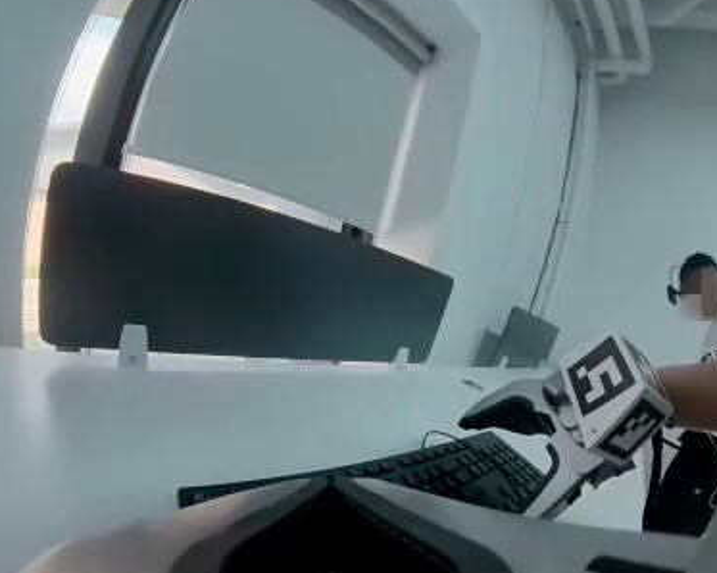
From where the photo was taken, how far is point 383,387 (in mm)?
532

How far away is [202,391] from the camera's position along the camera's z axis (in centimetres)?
31.9

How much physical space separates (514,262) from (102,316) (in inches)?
51.49

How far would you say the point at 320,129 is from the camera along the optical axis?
2.298 ft

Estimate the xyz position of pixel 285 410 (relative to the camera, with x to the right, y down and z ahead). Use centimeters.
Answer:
(-9.3, 15.9, 34.1)

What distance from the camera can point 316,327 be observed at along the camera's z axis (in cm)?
49.8

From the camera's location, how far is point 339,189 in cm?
77.5

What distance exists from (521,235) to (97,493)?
4.572ft

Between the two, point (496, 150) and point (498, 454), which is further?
point (496, 150)

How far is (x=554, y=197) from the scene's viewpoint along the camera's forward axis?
1360mm

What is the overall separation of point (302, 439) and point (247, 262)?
0.253 meters

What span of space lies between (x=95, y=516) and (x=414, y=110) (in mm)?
1102

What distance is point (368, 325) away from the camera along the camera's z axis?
573 mm

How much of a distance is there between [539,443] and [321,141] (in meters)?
0.827

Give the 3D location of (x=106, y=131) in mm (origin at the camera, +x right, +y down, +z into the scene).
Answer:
(-493, -342, 446)

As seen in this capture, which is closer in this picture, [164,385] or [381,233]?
[164,385]

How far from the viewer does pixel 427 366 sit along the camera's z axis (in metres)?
0.793

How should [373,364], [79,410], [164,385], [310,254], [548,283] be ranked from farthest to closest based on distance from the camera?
[548,283] > [373,364] > [310,254] > [164,385] > [79,410]

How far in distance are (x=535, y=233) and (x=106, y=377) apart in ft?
5.054

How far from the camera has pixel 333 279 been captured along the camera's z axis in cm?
49.4

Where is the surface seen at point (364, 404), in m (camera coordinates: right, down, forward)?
(0.011, 0.185, 0.429)

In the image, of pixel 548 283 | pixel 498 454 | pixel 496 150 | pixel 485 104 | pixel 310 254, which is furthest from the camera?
pixel 548 283

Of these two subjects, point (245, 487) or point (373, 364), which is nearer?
point (245, 487)
